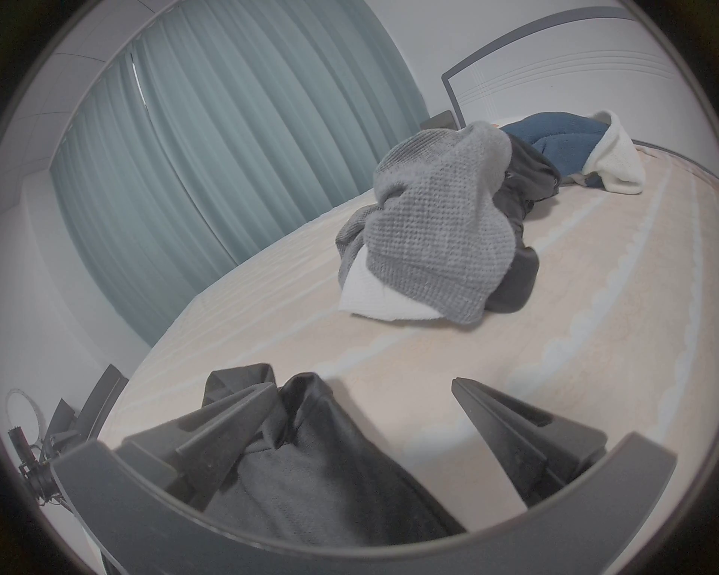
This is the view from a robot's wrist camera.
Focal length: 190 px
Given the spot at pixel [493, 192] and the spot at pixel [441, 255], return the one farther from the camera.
spot at pixel [493, 192]
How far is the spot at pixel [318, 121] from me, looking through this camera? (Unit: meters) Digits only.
0.944
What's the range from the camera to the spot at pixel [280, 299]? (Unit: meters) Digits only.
0.282
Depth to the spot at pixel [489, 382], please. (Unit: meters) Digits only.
0.084
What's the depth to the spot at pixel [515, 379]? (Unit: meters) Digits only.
0.078
